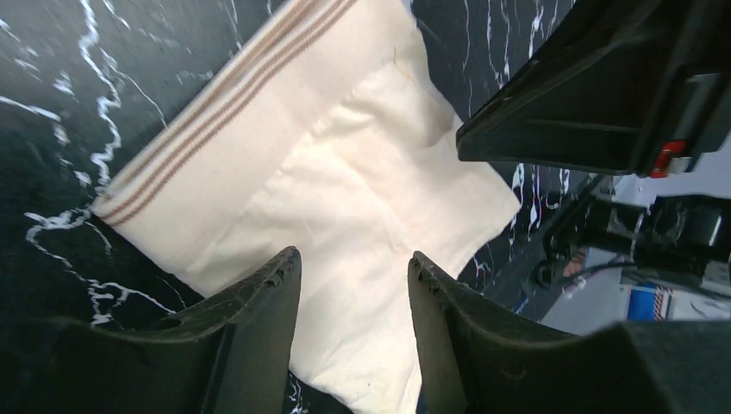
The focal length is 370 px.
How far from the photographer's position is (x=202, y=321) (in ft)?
0.245

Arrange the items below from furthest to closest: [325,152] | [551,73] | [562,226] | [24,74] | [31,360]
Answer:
1. [562,226]
2. [325,152]
3. [551,73]
4. [24,74]
5. [31,360]

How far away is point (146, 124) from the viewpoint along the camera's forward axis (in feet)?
0.503

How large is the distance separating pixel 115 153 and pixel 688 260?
51.8 cm

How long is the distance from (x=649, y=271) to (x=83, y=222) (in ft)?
1.708

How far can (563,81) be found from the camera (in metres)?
0.140

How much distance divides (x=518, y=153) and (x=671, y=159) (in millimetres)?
61

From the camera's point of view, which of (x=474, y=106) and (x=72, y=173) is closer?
(x=72, y=173)

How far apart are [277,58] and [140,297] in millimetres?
121

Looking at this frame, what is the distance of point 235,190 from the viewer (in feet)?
0.540

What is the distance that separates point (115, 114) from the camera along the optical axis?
0.479ft

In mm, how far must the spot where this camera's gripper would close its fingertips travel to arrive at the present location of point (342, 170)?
61

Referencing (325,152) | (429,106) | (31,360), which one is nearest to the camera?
(31,360)

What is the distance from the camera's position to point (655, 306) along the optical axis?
411 millimetres

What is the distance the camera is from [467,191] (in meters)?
0.266

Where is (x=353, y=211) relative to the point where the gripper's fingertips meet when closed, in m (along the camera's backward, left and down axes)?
(-0.052, 0.001, -0.017)

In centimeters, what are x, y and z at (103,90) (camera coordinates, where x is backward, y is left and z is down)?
(-14.3, 9.9, -4.6)

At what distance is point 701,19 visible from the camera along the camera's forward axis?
11.9cm

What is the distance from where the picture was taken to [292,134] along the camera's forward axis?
0.176 metres

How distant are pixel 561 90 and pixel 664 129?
38mm

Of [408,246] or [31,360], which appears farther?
[408,246]

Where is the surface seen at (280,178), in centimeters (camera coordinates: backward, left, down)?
(-17.5, 3.7, -1.5)

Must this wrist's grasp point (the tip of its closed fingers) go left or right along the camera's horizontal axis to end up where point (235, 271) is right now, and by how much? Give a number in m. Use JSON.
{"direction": "left", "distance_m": 0.054}

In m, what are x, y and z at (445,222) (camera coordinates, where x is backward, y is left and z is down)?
(-0.257, -0.060, 0.008)

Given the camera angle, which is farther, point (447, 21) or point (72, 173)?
point (447, 21)

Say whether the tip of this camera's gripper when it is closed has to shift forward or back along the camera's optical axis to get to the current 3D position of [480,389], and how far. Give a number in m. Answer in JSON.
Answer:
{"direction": "back", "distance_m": 0.089}

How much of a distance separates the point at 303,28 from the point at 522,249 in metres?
0.291
